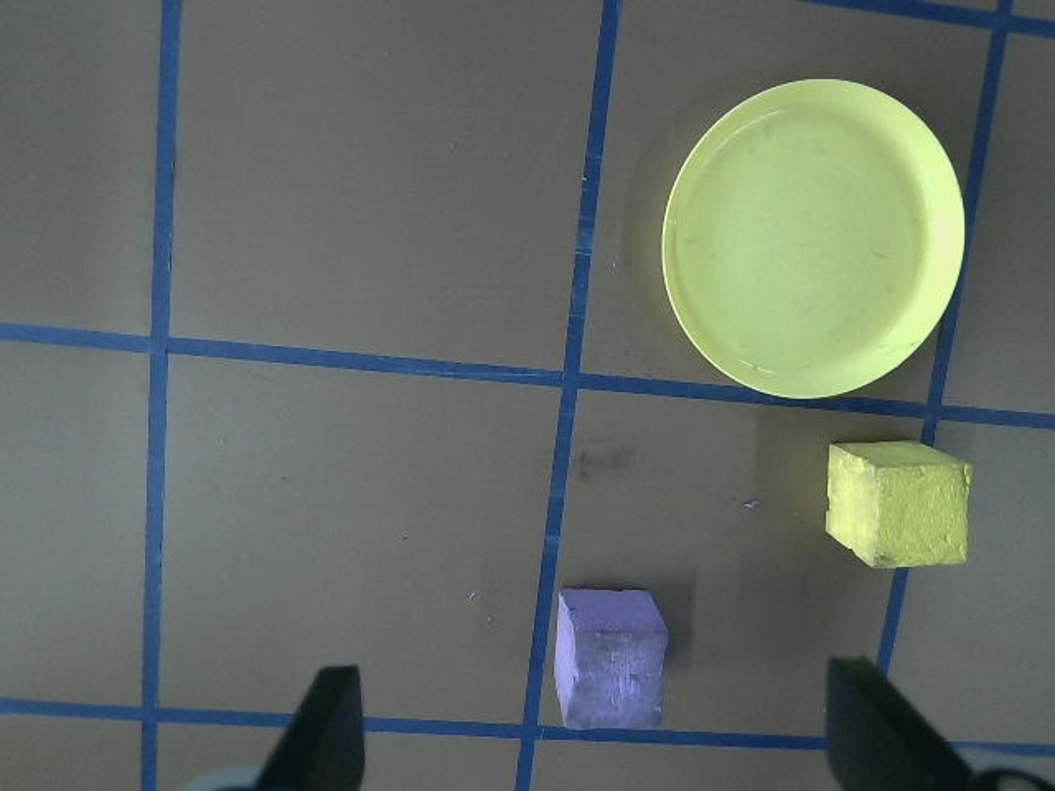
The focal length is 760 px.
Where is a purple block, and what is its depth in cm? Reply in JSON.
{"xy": [614, 659], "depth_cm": 44.1}
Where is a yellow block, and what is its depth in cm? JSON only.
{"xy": [897, 505], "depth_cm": 43.6}
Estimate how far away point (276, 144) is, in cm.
43.1
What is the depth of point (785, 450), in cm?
48.8
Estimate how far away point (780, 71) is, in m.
0.446
